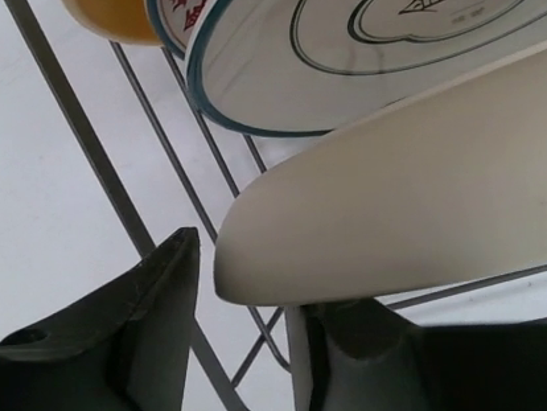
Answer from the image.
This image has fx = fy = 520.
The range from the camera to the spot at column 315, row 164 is ten centimetres.
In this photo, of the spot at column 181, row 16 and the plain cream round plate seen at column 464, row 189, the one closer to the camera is the plain cream round plate seen at column 464, row 189.
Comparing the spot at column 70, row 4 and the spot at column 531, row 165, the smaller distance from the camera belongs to the spot at column 531, row 165.
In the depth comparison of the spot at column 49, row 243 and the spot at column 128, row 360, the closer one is the spot at column 128, row 360.
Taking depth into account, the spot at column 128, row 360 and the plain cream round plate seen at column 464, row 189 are six centimetres apart.
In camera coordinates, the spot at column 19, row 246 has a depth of thirty-seven centimetres.
